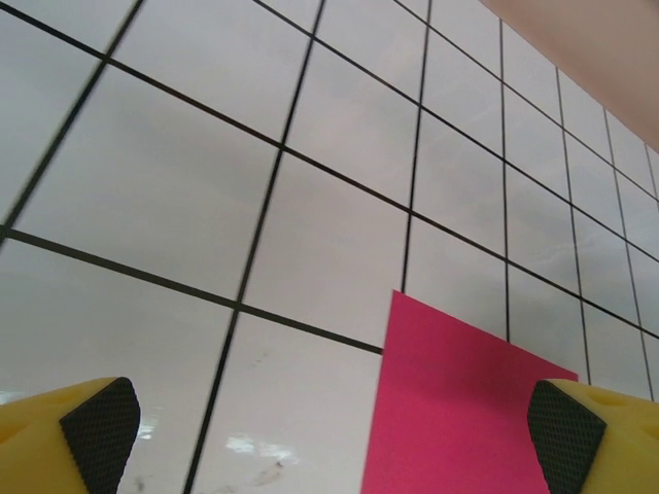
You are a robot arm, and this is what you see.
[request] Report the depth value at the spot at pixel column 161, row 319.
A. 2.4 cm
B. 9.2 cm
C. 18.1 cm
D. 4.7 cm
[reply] C.
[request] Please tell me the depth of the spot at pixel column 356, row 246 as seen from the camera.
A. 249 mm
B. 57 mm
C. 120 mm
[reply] A.
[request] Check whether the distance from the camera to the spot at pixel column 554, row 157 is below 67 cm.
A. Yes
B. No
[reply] A.
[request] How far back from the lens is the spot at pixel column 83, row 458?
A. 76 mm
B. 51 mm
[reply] A.
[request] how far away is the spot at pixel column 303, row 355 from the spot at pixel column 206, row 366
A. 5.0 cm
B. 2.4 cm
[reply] A.
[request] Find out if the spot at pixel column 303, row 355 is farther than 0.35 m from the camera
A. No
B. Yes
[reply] A.
